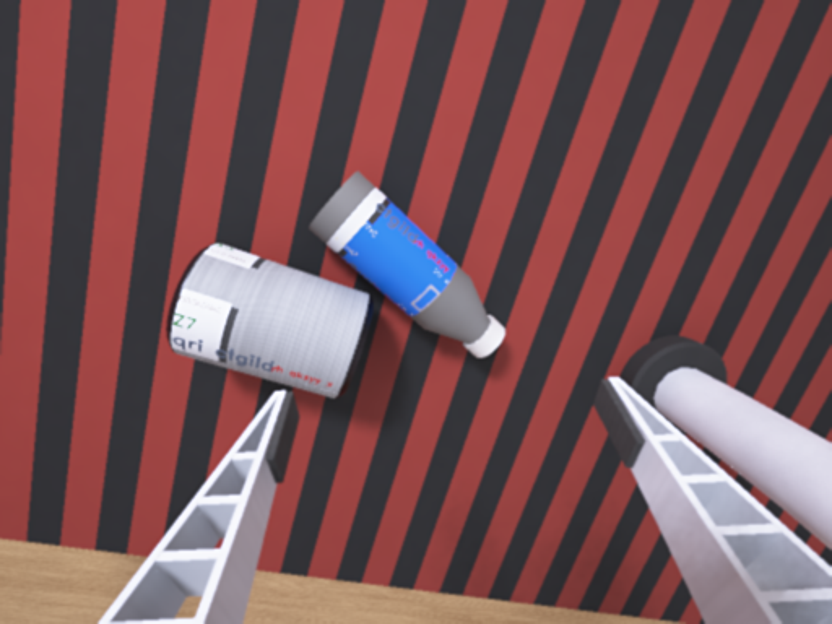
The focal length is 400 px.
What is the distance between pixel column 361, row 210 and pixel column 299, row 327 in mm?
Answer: 79
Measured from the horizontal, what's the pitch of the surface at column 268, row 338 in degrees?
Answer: 3
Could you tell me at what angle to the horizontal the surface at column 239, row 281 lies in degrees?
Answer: 45
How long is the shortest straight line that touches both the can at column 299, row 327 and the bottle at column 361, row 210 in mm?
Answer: 7
